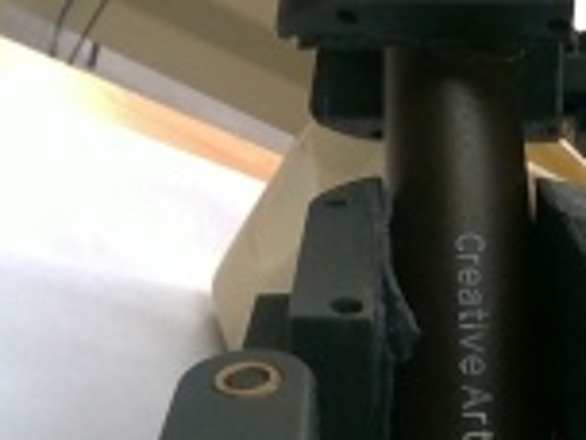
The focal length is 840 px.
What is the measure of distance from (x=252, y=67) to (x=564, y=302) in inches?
62.93

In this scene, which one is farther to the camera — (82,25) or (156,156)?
(82,25)

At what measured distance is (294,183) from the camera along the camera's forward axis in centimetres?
26.0

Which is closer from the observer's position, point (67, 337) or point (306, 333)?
point (306, 333)

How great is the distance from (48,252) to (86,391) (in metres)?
0.06

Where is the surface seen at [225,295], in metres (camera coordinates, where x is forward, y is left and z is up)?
(0.277, 0.021, -0.025)

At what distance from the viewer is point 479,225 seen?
0.305 ft

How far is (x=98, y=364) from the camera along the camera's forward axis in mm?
240

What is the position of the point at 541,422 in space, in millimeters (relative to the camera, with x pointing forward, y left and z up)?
(84, -26, -21)

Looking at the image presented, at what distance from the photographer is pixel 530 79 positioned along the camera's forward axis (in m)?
0.13

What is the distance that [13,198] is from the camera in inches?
11.37

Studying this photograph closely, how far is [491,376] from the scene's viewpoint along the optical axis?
85 millimetres

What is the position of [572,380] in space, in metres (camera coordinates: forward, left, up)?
(0.083, -0.029, -0.016)

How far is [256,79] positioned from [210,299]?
1.40 meters

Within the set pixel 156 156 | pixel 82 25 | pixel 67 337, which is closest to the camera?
pixel 67 337

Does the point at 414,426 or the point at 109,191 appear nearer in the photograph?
the point at 414,426

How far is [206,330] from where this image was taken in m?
0.28

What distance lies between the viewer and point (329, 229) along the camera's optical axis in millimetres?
93

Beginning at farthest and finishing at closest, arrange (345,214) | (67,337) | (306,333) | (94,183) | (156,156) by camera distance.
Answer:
(156,156) > (94,183) > (67,337) > (345,214) > (306,333)

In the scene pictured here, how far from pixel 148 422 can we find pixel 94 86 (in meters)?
0.27

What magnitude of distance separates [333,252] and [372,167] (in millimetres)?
156

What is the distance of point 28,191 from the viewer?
0.30 m
